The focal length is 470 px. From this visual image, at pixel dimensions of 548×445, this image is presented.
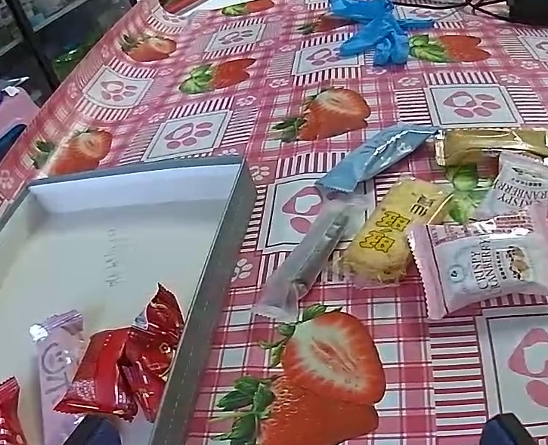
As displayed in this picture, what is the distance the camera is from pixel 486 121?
1.100 ft

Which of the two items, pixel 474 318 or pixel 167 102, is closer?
pixel 474 318

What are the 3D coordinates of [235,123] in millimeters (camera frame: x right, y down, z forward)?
(-34, -88, 407)

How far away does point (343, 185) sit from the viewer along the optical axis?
296mm

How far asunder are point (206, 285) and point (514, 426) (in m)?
0.178

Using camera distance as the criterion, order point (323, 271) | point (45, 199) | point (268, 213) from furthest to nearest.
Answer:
point (45, 199), point (268, 213), point (323, 271)

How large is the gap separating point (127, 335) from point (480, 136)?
0.845 ft

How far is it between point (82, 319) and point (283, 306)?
12.5 cm

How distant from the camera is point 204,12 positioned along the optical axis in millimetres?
679

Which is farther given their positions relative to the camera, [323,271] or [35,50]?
[35,50]

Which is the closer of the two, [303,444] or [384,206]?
[303,444]

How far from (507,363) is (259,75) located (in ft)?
1.239

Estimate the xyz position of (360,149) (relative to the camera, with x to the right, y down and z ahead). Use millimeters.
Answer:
(58, -51, 313)

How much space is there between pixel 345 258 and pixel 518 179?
11.8cm

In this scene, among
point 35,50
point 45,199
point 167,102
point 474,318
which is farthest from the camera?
point 35,50

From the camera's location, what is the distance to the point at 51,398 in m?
0.218

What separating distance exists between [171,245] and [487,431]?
244 millimetres

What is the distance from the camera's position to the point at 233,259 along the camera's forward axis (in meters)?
0.278

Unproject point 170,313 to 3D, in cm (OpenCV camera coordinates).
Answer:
(-5.2, 4.4, 22.5)

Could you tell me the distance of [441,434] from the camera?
0.180 meters

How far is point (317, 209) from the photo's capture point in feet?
0.988

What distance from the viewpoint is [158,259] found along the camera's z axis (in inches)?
11.70

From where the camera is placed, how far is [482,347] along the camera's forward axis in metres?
0.205
